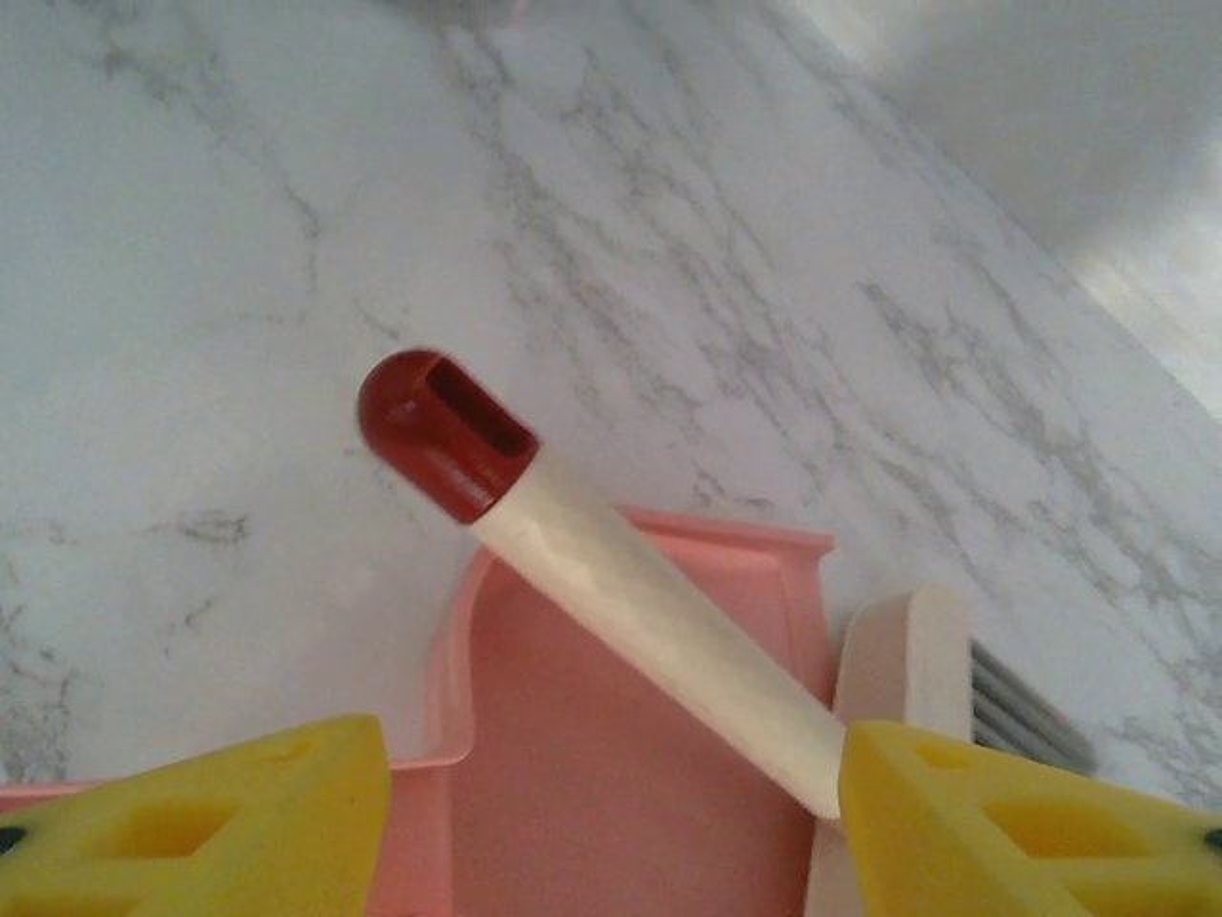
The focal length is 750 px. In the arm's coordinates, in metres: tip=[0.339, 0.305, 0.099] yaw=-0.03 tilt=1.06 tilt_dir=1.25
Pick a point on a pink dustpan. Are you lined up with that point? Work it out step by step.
Pink dustpan: at (611, 765)
Where the gripper would land if lowered vertically: (437, 825)
Gap right in the picture ≈ 0.042 m
Gap up in the picture ≈ 0.015 m
Picture right, in the arm's axes = (cos(yaw), sin(yaw)) = (cos(-0.03), sin(-0.03)) = (1.000, -0.030)
Picture up, in the arm's axes = (-sin(yaw), cos(yaw)) = (0.030, 1.000)
Move = gap right × picture right + gap up × picture up = 0.042 × (1.000, -0.030) + 0.015 × (0.030, 1.000) = (0.042, 0.014) m
Target = tip + move = (0.339, 0.305) + (0.042, 0.014) = (0.381, 0.319) m
Distance to move = √(0.042² + 0.014²) = 0.044 m
Lined up (within 0.02 m)? 0.044 ≥ 0.02, so no
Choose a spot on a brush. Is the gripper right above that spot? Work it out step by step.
Brush: at (659, 610)
Where the gripper would land if lowered vertically: (437, 825)
Gap right in the picture ≈ 0.028 m
Gap up in the picture ≈ 0.036 m
Picture right, in the arm's axes = (cos(yaw), sin(yaw)) = (cos(-0.03), sin(-0.03)) = (1.000, -0.030)
Picture up, in the arm's axes = (-sin(yaw), cos(yaw)) = (0.030, 1.000)
Move = gap right × picture right + gap up × picture up = 0.028 × (1.000, -0.030) + 0.036 × (0.030, 1.000) = (0.029, 0.035) m
Target = tip + move = (0.339, 0.305) + (0.029, 0.035) = (0.368, 0.340) m
Distance to move = √(0.029² + 0.035²) = 0.045 m
Lined up (within 0.02 m)? 0.045 ≥ 0.02, so no
